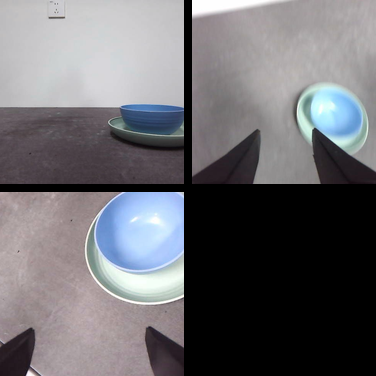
**What distance lies between the bowl at (145, 227) and the tips of the gripper in cm? Round it.**
Approximately 28 centimeters.

